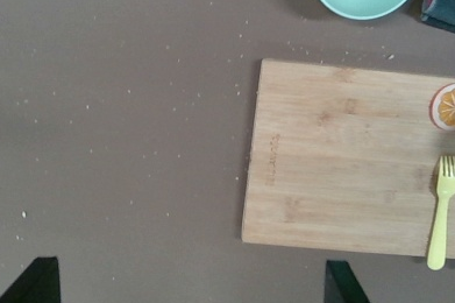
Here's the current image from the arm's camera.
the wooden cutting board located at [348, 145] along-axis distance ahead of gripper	37.8 cm.
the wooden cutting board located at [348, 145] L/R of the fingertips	Right.
